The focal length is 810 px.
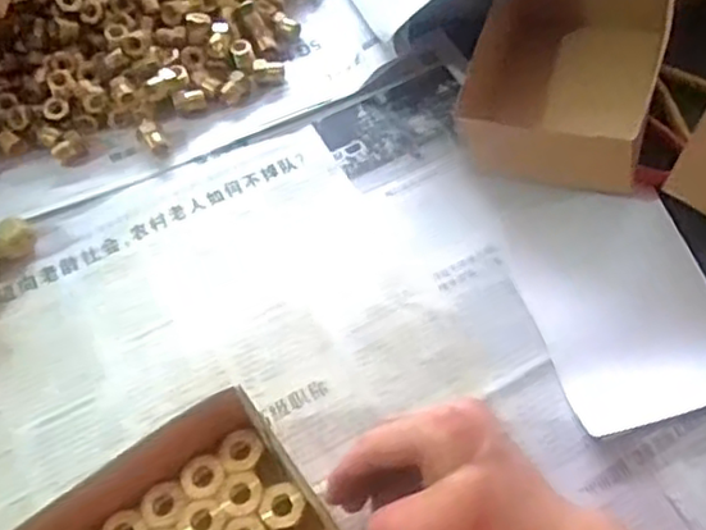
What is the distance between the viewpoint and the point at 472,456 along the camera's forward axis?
0.36 meters

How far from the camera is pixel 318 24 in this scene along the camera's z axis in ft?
2.07

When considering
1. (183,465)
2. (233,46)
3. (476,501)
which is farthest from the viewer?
(233,46)

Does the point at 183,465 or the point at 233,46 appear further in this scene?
the point at 233,46

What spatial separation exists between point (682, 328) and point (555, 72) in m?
0.20

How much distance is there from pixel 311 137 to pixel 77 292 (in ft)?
0.60

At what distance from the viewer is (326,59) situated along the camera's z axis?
60.7 centimetres

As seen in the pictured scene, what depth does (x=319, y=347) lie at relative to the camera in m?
0.48

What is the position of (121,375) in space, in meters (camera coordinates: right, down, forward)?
(-0.131, 0.062, 0.481)

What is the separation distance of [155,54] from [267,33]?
0.09 m

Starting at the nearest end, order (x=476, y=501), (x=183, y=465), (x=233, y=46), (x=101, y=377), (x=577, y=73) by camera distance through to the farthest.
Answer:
(x=476, y=501), (x=183, y=465), (x=101, y=377), (x=577, y=73), (x=233, y=46)

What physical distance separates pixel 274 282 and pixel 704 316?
0.26 metres

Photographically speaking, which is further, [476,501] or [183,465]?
[183,465]

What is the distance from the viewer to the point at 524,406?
0.45 metres

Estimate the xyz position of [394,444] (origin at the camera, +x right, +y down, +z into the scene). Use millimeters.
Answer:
(19, 81, 375)

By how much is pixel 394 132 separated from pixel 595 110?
0.14 meters

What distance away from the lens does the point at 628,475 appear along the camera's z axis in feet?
1.40

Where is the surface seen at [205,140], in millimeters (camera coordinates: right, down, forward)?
(-102, -89, 576)

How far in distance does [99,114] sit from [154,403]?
9.10 inches

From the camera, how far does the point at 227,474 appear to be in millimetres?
430

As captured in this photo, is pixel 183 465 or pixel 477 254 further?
pixel 477 254

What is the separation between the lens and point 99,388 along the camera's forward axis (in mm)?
478

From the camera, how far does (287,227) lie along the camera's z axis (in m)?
0.54
